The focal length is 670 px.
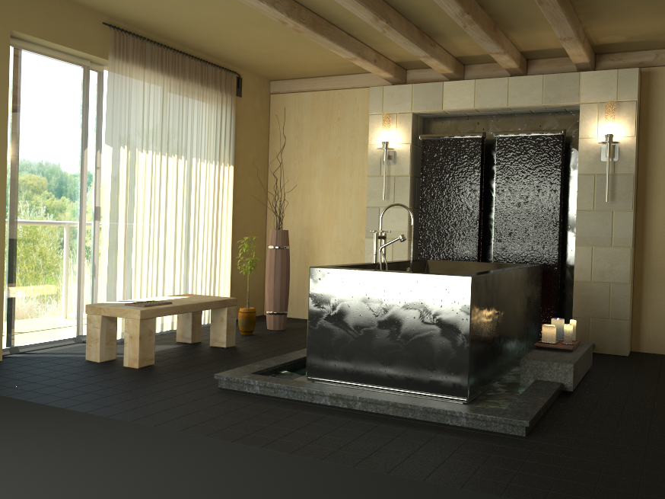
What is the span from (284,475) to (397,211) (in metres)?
4.16

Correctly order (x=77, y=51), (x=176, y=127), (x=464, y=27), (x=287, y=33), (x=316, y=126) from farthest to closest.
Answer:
(x=316, y=126) → (x=176, y=127) → (x=287, y=33) → (x=77, y=51) → (x=464, y=27)

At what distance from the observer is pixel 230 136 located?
6967 mm

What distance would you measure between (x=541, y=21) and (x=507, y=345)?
2.52m

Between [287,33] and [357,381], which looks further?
[287,33]

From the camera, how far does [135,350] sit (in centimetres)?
467

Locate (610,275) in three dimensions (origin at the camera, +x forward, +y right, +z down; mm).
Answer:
(5686, 2371, 221)

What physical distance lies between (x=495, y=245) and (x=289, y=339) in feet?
6.77

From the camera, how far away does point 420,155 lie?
675cm

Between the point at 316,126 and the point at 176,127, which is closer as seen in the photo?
the point at 176,127

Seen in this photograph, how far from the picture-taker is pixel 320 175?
7357mm

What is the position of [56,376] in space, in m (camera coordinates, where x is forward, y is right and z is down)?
(4.36, -1.75, 0.81)

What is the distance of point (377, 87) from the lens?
6681 mm

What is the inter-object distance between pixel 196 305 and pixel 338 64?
9.84 ft

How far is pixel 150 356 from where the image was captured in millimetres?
4762

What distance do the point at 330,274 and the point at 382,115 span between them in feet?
9.45

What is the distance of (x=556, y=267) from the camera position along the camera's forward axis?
5.91 metres

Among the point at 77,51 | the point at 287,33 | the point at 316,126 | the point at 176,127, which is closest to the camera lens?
the point at 77,51

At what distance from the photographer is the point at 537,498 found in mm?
2536

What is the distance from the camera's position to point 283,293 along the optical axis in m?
6.58

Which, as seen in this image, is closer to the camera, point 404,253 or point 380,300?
point 380,300

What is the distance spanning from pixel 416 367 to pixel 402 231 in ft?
8.99

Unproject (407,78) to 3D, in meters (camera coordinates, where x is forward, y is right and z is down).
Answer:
(6.87, 0.77, -1.75)
